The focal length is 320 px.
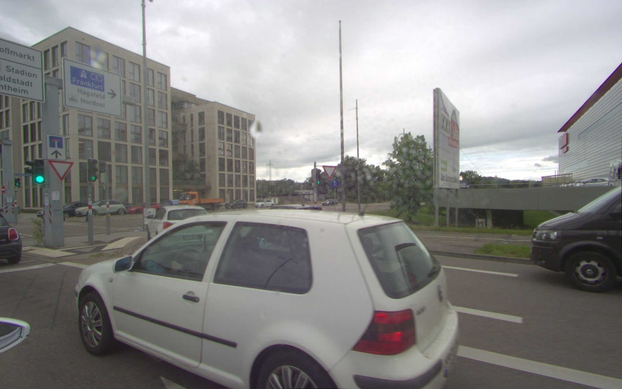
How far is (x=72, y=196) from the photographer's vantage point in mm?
49036

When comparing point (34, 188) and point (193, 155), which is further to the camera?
point (193, 155)

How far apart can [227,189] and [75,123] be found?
3321cm

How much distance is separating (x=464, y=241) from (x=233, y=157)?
238 feet

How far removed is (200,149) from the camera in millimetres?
75789

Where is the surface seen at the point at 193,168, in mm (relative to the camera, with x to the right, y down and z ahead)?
(-26504, -6944, 71401)

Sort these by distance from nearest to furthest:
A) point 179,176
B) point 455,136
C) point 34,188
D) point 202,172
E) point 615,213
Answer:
point 615,213
point 455,136
point 34,188
point 179,176
point 202,172

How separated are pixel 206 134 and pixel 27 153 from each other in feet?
106

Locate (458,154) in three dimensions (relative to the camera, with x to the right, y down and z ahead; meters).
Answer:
(8.10, -2.44, 17.54)

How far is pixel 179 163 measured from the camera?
3115 inches

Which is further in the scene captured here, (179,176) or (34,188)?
(179,176)

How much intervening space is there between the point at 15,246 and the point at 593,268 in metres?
12.5

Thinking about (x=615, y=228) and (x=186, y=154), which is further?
(x=186, y=154)

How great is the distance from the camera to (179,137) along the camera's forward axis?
78960mm

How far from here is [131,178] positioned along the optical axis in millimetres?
55372

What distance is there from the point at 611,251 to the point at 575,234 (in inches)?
22.5

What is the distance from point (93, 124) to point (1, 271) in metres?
52.8

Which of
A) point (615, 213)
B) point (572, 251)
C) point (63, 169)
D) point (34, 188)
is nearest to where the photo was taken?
point (615, 213)

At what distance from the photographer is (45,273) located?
23.2 ft

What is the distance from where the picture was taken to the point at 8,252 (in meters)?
7.99

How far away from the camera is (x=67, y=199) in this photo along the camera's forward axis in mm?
49266

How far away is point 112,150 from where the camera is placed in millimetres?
52637

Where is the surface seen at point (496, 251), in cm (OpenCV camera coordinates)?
(501, 133, 861)
